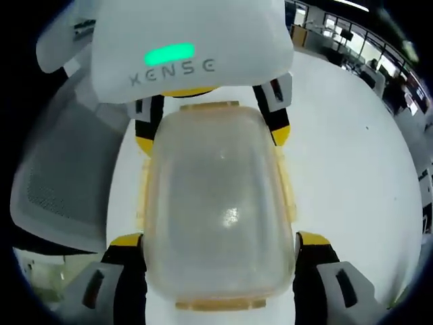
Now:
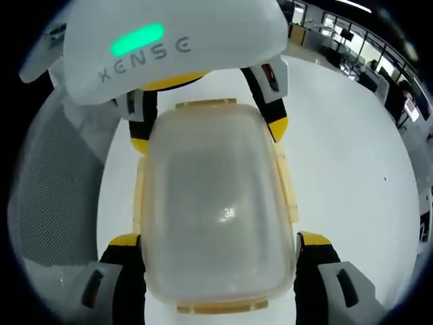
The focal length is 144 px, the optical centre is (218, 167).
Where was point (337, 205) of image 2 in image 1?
[318, 125]
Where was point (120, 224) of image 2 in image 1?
hidden
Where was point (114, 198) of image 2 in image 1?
hidden
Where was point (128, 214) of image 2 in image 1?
hidden
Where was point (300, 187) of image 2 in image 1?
hidden
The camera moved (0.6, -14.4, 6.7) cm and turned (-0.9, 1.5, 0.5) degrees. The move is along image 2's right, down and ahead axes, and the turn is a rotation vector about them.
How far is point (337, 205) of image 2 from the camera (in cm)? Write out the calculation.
Same point in image 1: (318, 125)
Lens distortion: too large to triangulate
Estimated depth ≈ 15.5 cm
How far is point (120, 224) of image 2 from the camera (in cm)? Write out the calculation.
Same point in image 1: hidden, so can't triangulate
Estimated depth ≈ 15.4 cm
